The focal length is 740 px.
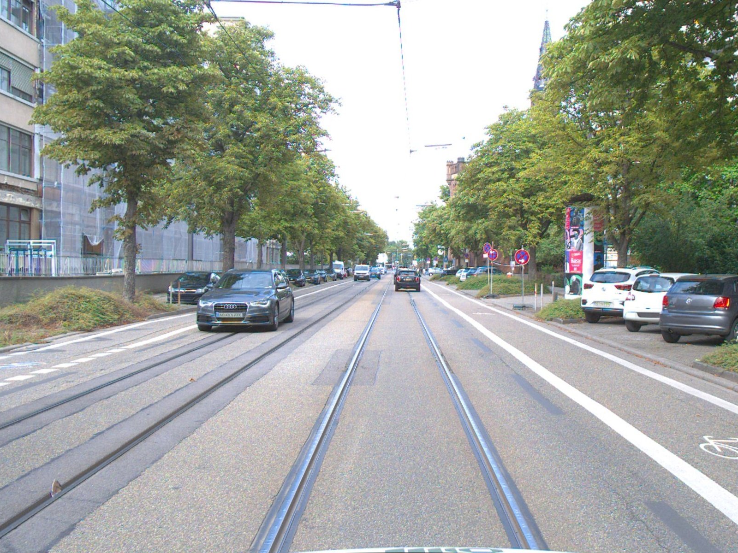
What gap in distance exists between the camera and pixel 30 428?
23.7 ft

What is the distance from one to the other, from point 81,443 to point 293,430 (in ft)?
6.02

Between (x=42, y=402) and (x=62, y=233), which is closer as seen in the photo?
(x=42, y=402)

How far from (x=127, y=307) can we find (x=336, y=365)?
12.8 m

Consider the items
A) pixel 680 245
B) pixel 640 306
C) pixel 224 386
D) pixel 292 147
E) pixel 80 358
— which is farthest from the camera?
pixel 292 147

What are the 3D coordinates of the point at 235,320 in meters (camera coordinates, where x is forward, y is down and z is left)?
(18.06, 1.01, 3.19)

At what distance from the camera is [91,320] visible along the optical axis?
1945 cm

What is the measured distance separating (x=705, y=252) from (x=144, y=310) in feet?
68.4

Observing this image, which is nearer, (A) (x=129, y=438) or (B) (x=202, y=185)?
(A) (x=129, y=438)

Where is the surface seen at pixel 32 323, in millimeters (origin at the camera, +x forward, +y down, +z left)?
(18196, 1061, 8024)

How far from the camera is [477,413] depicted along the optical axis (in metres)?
7.93

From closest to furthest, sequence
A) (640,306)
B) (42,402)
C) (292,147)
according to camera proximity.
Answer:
(42,402), (640,306), (292,147)

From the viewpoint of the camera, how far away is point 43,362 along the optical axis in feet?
41.8

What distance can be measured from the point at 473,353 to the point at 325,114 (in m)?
25.2

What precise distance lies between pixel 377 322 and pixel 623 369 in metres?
10.4

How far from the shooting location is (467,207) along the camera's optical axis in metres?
69.8

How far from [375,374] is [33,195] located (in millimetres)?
40557

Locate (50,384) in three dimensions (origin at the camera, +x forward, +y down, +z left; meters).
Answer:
(10.04, 1.35, 4.19)

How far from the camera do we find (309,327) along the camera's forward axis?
1912 centimetres

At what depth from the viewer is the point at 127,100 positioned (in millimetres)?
21762

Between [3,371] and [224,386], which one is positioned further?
[3,371]

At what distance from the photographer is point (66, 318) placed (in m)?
19.2

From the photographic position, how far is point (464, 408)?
8.32 m
